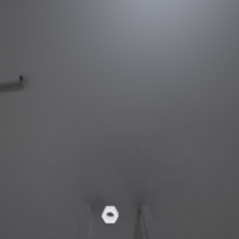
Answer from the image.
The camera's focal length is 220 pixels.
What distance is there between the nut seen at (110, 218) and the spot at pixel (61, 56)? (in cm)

11.9 centimeters

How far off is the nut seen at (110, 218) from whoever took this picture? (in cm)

15.2 centimeters

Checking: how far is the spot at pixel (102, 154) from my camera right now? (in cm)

15.2 centimeters

